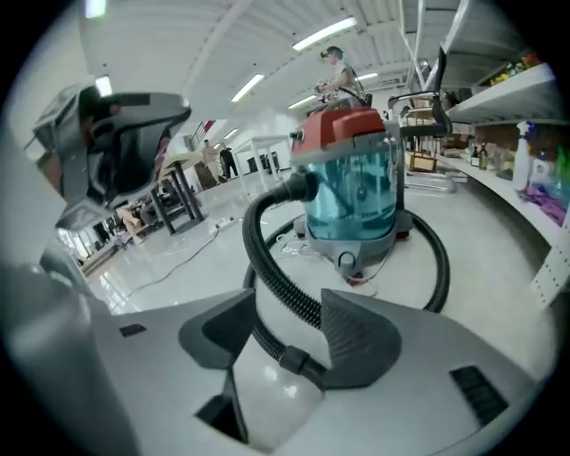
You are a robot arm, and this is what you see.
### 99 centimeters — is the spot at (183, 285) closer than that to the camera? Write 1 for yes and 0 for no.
1

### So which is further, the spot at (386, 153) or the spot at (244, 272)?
the spot at (244, 272)

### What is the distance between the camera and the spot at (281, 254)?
54.0 centimeters

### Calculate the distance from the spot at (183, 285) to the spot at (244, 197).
173.2 centimeters

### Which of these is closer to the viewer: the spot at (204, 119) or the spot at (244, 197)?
the spot at (244, 197)

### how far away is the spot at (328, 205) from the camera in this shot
33.2 centimeters

